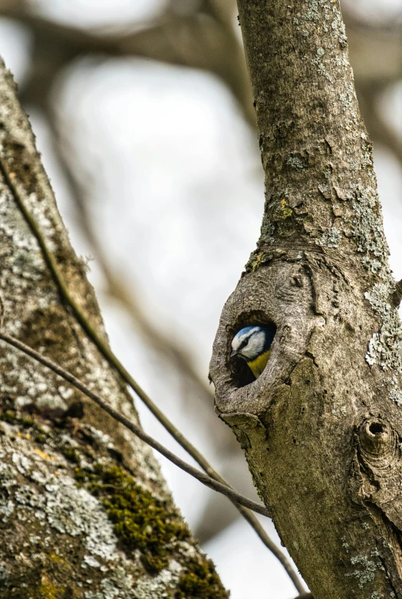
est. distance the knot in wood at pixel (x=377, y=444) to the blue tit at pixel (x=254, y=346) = 17.4 cm.
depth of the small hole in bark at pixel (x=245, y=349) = 74.5 cm.
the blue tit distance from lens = 75.1 cm.
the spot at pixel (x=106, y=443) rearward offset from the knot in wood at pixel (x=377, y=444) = 22.3 cm.
